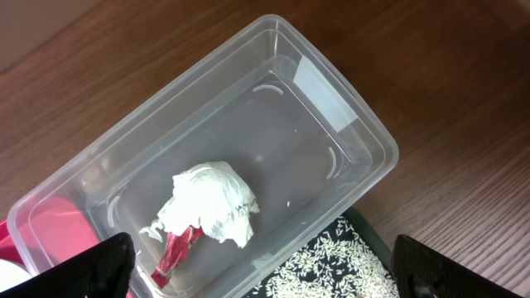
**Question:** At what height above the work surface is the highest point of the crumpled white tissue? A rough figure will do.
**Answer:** 5 cm.

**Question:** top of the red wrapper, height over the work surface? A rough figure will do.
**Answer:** 3 cm.

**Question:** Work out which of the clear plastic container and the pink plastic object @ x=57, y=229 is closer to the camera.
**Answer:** The pink plastic object.

